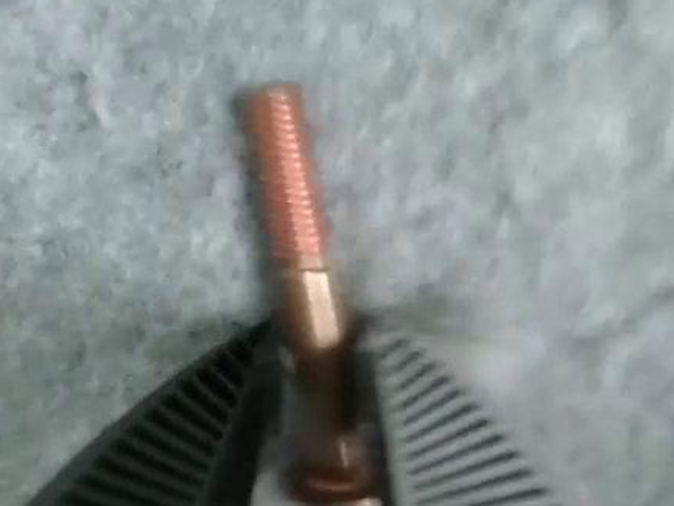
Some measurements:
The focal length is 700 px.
camera-to-pixel 7,502 distance (centimetres) = 12.3
pixel 458,179 depth from viewpoint (centimetres) = 11.3
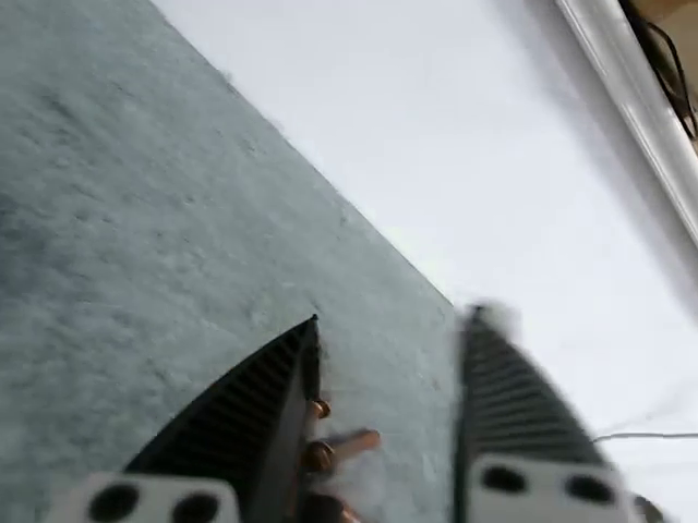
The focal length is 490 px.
camera-to-pixel 265,359 distance (centimetres) = 11.6
pixel 369,478 depth from viewpoint (centimetres) = 29.2
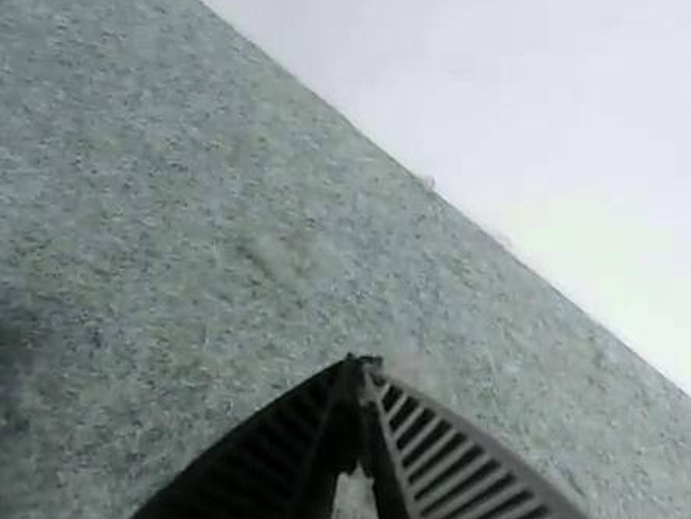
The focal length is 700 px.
camera-to-pixel 537,446 distance (centimetres) = 34.0
pixel 337,181 depth from viewpoint (centimetres) = 40.9
